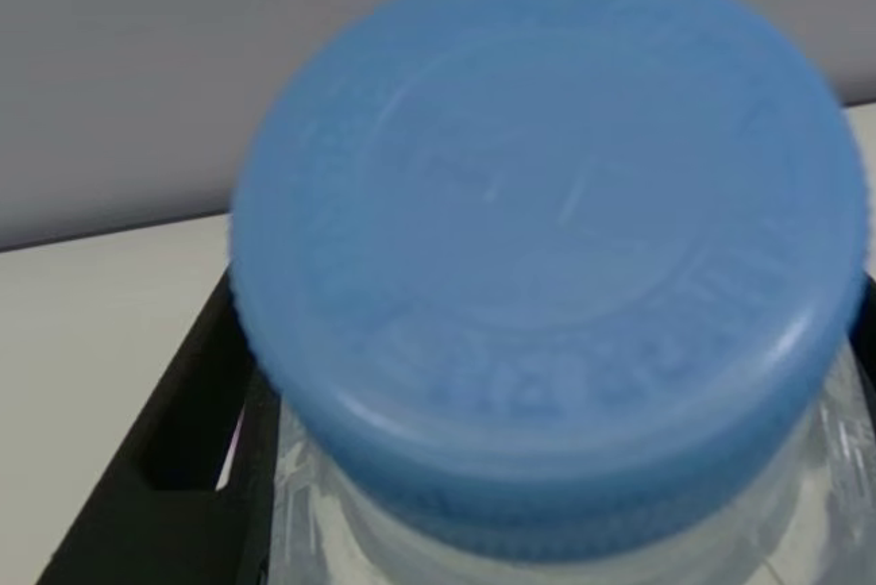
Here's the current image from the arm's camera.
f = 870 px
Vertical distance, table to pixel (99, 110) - 4.9 cm
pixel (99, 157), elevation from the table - 3.1 cm
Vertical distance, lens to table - 20.7 cm
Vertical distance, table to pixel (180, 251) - 0.0 cm
